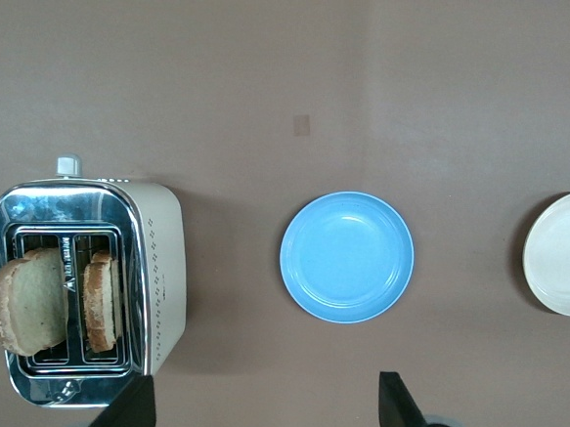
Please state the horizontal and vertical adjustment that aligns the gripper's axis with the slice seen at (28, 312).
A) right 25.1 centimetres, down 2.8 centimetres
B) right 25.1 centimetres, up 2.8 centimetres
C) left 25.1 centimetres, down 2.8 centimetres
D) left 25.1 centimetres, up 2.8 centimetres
C
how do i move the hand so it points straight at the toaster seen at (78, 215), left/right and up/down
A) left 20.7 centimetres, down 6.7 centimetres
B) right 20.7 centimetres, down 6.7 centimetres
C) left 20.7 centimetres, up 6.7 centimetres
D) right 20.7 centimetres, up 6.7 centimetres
C
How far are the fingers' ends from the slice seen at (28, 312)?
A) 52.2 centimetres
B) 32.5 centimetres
B
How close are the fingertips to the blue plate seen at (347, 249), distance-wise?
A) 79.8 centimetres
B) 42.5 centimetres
B
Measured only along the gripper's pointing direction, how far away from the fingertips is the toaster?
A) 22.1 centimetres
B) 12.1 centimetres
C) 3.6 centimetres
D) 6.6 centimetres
A
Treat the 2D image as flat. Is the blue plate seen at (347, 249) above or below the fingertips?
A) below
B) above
B
